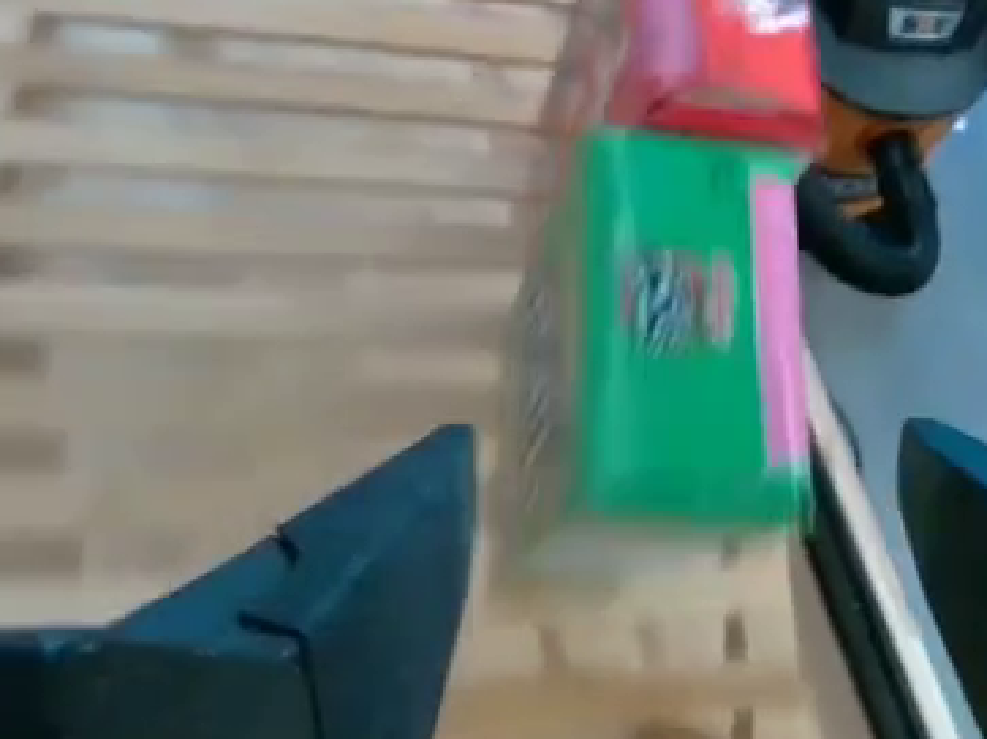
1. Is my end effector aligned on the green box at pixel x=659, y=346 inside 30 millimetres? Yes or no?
Yes
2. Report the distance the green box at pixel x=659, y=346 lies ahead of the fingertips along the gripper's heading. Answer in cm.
About 5.8 centimetres along the axis.
